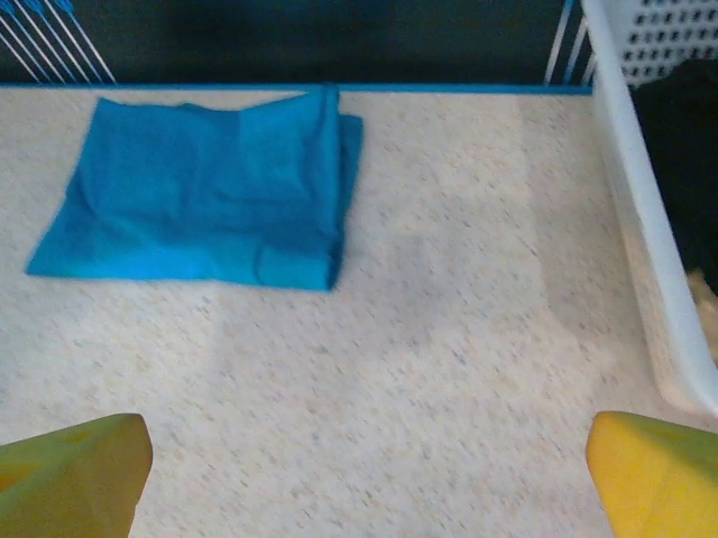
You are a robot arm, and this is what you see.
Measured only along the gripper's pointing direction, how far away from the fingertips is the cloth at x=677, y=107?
In the gripper's forward direction, the gap from the tips to the cloth at x=677, y=107 measures 28 cm.
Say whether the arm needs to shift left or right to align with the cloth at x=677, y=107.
Compared with the jaws, the cloth at x=677, y=107 is off to the right.
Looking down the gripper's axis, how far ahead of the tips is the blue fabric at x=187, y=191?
The approach depth from the fingertips to the blue fabric at x=187, y=191 is about 32 cm.
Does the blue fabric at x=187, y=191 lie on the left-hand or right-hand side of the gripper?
To reach the blue fabric at x=187, y=191, the hand has to go left.
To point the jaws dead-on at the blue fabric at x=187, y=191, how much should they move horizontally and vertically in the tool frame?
To center the blue fabric at x=187, y=191 on the tool axis, the gripper moves 16 cm left and 4 cm down.
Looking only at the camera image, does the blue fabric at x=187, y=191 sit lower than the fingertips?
No.
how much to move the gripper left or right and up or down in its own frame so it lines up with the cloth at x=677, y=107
To center the cloth at x=677, y=107 on the tool axis, the gripper moves 23 cm right and 4 cm up.
